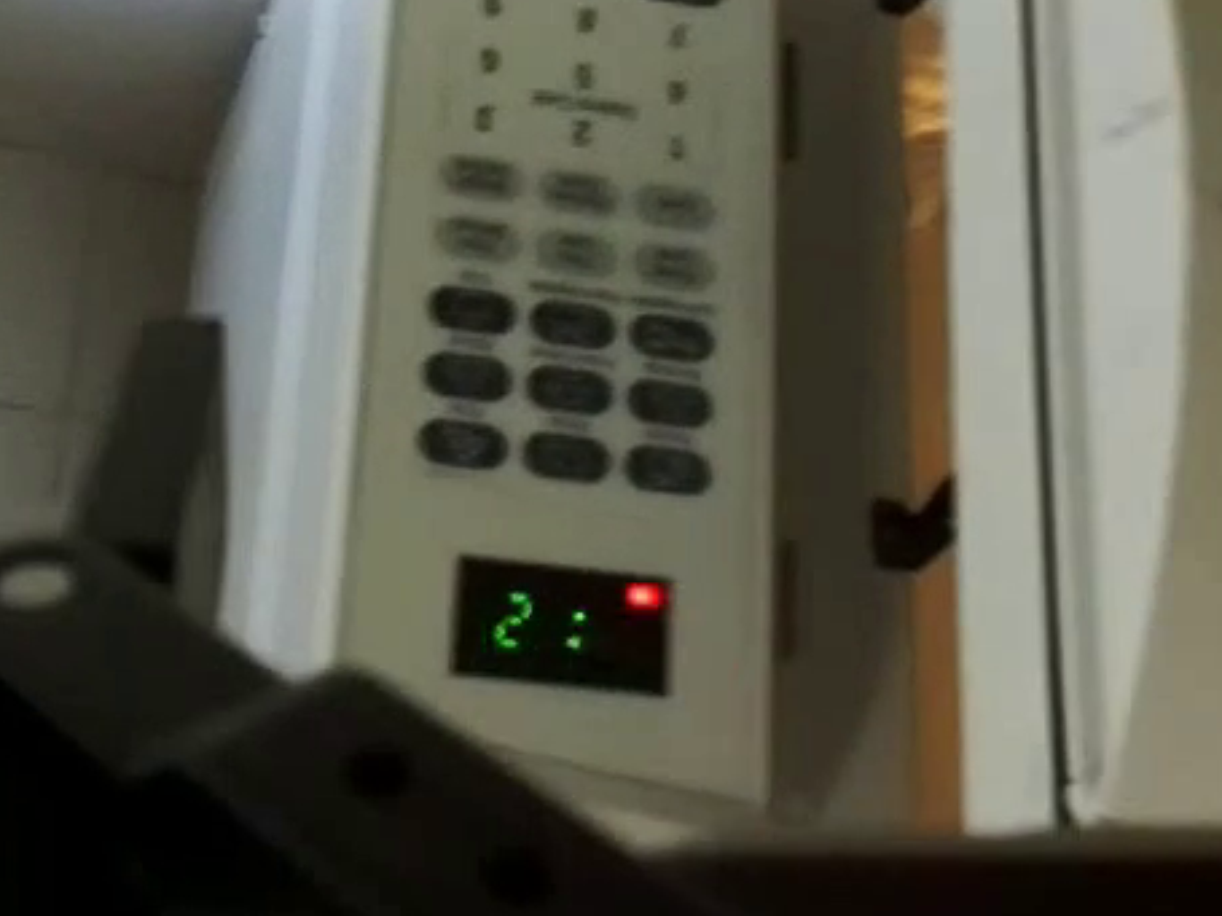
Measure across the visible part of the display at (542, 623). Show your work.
True size ~ 3.9 cm
Edge pixels: (455, 615), (666, 636)
Size in pixels = sqrt((666 - 455)**2 + (636 - 615)**2) = 212 px
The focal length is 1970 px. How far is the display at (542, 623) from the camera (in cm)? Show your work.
Depth = focal length * true size / size in pixels = 1970 * 3.9 / 212 = 36.2 cm
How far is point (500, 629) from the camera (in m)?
0.342
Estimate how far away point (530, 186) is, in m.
0.374
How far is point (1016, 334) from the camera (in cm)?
30.4
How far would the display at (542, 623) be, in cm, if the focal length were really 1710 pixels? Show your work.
Depth = focal length * true size / size in pixels = 1710 * 3.9 / 212 = 31.5 cm
